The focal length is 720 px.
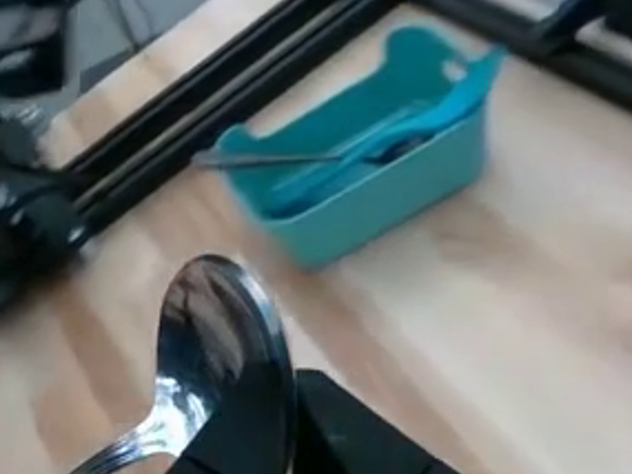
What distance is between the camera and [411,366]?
392mm

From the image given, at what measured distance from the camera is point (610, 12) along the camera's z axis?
48.3 cm

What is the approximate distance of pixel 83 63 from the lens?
2.267 meters

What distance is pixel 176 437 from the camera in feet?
0.460

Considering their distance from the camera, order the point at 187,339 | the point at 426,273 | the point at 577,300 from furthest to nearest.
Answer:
the point at 426,273 > the point at 577,300 > the point at 187,339

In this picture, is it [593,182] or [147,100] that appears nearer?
[593,182]

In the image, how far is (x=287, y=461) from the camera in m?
0.075

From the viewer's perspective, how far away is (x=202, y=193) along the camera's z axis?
20.83 inches

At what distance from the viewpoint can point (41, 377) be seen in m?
0.471

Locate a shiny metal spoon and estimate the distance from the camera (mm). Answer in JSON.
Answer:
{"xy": [205, 326], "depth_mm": 124}

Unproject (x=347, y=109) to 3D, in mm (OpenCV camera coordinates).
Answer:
(19, -84, 489)

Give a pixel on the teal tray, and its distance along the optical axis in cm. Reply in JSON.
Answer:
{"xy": [364, 207], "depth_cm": 42.3}

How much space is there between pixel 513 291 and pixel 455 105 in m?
0.106

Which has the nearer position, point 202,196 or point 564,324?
point 564,324

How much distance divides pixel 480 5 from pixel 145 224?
285mm

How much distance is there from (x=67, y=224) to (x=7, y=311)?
0.272 feet

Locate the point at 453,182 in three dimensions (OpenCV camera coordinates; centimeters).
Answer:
(7.9, -3.1, 44.1)

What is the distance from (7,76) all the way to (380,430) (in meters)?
0.222

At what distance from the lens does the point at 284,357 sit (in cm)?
10.4
